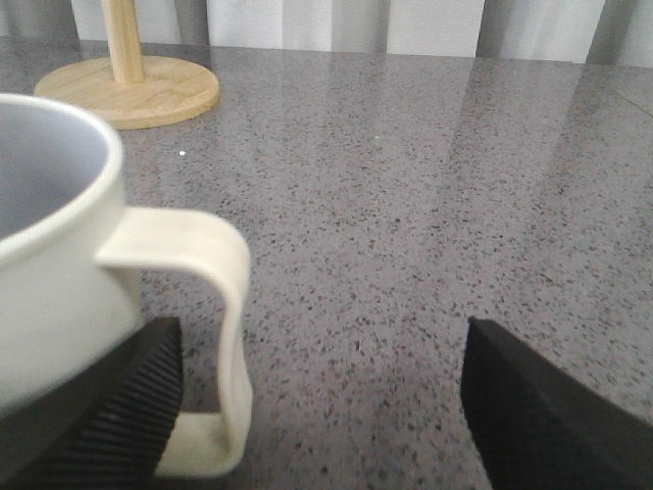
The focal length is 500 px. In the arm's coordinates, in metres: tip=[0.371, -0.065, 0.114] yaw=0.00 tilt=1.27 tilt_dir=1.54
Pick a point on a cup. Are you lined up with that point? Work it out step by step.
Cup: at (76, 245)
Spot straight below the gripper: (321, 485)
Error right in the picture ≈ -0.049 m
Error up in the picture ≈ -0.003 m
Picture right, in the arm's axes = (cos(yaw), sin(yaw)) = (cos(0.00), sin(0.00)) = (1.000, 0.000)
Picture up, in the arm's axes = (-sin(yaw), cos(yaw)) = (0.000, 1.000)
Move = error right × picture right + error up × picture up = -0.049 × (1.000, 0.000) + (-0.003) × (0.000, 1.000) = (-0.049, -0.003) m
Goal = tip + move = (0.371, -0.065) + (-0.049, -0.003) = (0.322, -0.068) m
Length of the move = √((-0.049)² + (-0.003)²) = 0.049 m
Lined up (within 0.02 m)? 0.049 ≥ 0.02, so no
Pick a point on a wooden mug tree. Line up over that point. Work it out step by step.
Wooden mug tree: at (137, 91)
Spot straight below the gripper: (321, 485)
Error right in the picture ≈ -0.135 m
Error up in the picture ≈ 0.282 m
Picture right, in the arm's axes = (cos(yaw), sin(yaw)) = (cos(0.00), sin(0.00)) = (1.000, 0.000)
Picture up, in the arm's axes = (-sin(yaw), cos(yaw)) = (0.000, 1.000)
Move = error right × picture right + error up × picture up = -0.135 × (1.000, 0.000) + 0.282 × (0.000, 1.000) = (-0.135, 0.282) m
Goal = tip + move = (0.371, -0.065) + (-0.135, 0.282) = (0.236, 0.217) m
Length of the move = √((-0.135)² + 0.282²) = 0.313 m
Lined up to begin with (within 0.02 m)? 0.313 ≥ 0.02, so no
